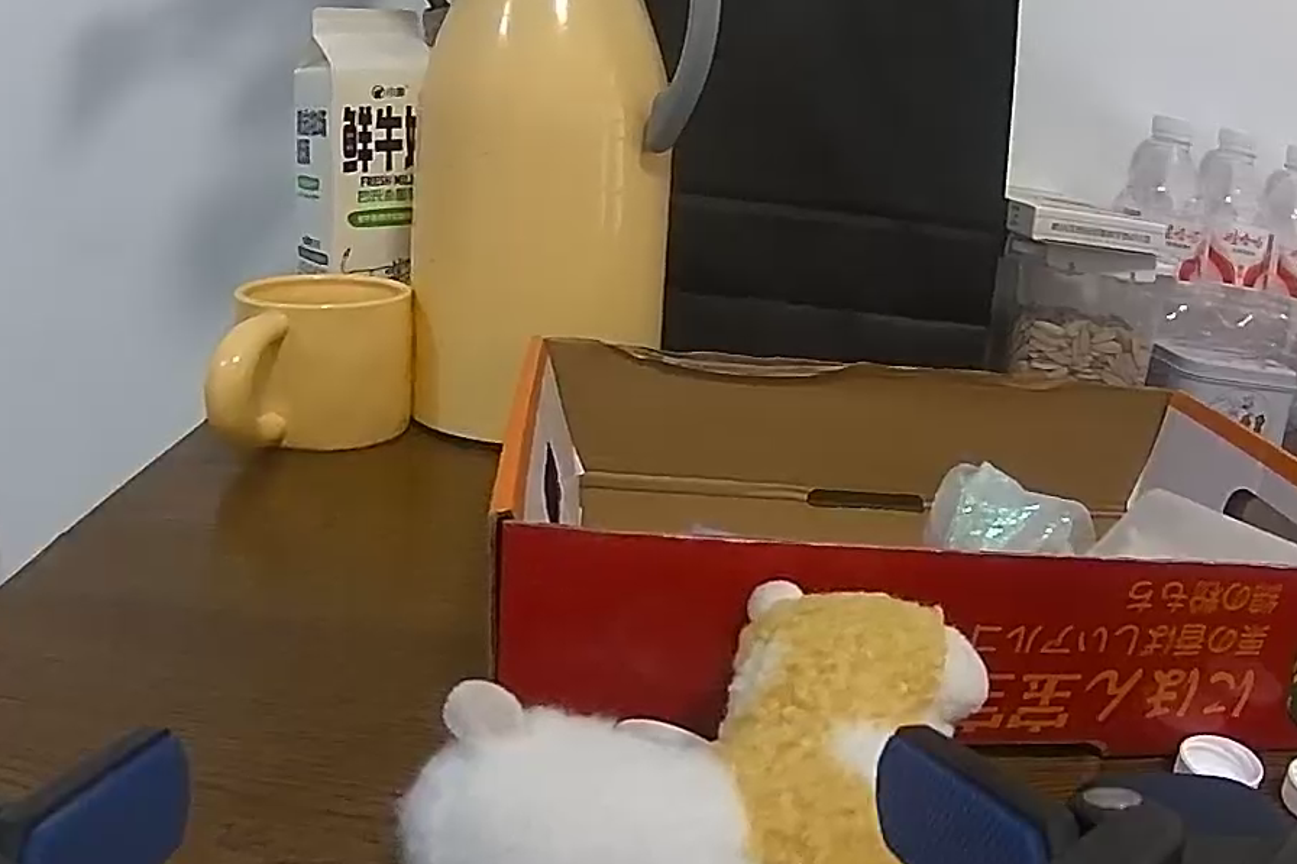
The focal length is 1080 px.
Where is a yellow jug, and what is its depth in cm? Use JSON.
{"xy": [553, 119], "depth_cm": 51.1}
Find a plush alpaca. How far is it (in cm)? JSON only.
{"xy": [601, 857], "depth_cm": 18.7}
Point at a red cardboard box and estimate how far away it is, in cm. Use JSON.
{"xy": [657, 485], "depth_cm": 50.4}
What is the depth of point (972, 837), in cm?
11.1
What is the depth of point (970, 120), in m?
0.613
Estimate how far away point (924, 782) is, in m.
0.125
